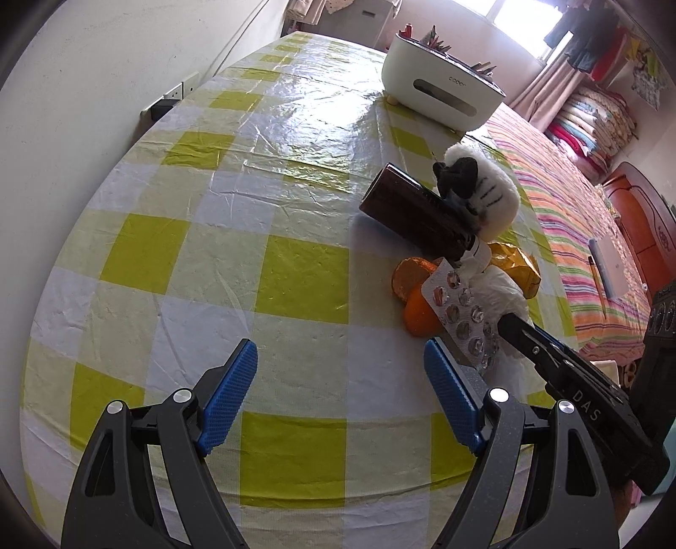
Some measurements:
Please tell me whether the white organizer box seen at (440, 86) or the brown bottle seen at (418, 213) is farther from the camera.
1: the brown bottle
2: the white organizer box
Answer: 2
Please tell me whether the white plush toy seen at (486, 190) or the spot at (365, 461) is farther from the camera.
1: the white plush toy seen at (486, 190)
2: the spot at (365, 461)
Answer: 1
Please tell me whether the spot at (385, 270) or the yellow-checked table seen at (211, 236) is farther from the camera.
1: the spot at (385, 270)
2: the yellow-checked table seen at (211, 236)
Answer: 1
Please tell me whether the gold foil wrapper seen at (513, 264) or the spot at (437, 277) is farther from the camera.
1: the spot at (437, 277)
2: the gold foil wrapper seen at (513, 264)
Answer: 2
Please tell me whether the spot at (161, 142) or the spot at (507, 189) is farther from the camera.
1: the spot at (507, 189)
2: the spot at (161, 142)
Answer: 2
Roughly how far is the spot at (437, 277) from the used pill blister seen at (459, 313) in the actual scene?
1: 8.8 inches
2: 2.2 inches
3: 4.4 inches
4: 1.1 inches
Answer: 4
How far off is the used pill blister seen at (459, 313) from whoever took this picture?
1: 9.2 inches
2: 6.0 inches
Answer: 2
